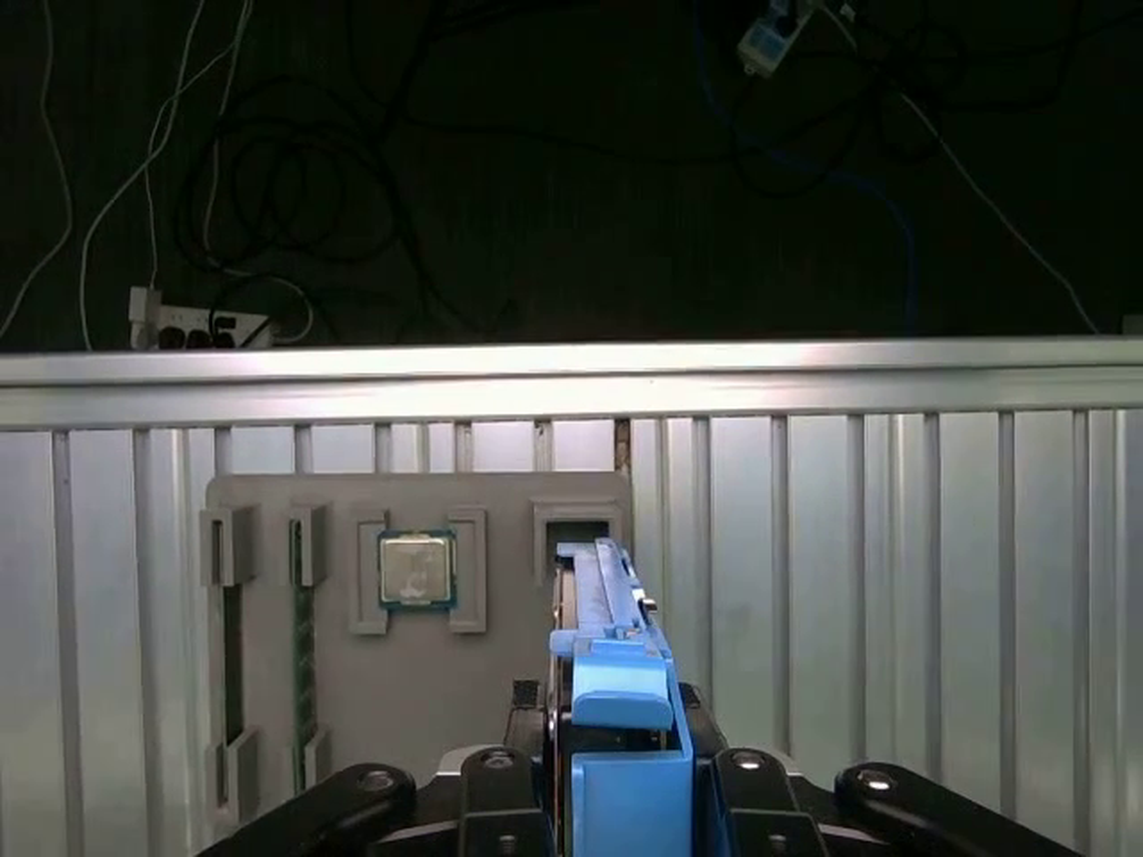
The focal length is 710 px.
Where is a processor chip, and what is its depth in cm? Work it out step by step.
Pixel: (415, 570)
Opposite edges: (417, 532), (417, 607)
Apparent size = 607 - 532 = 75 px
Real size ≈ 3.6 cm
Distance from the camera = focal length · real size / apparent size = 710 · 3.6 / 75 = 34.1 cm
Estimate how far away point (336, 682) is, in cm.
34.3
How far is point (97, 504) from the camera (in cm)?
34.8
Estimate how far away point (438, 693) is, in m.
0.344
